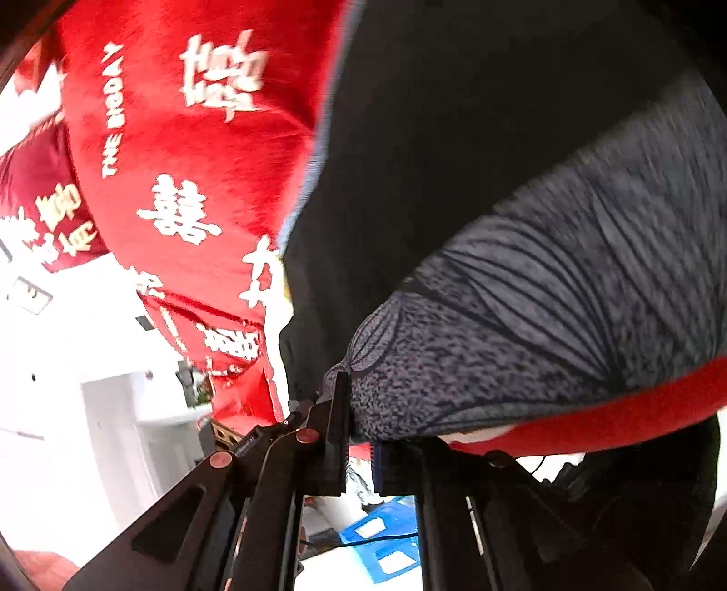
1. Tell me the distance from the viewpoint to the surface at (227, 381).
155.0 cm.
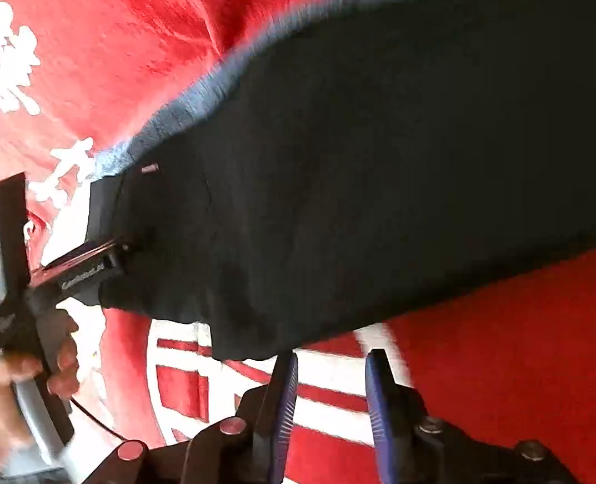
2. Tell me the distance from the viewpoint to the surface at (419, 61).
14.5 cm.
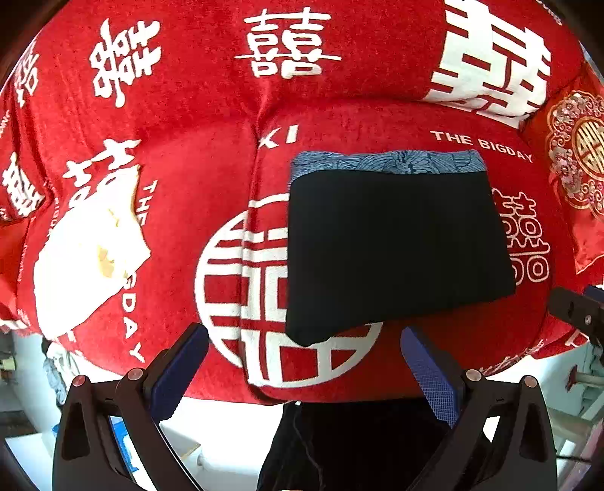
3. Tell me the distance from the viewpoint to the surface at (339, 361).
27.4 cm.
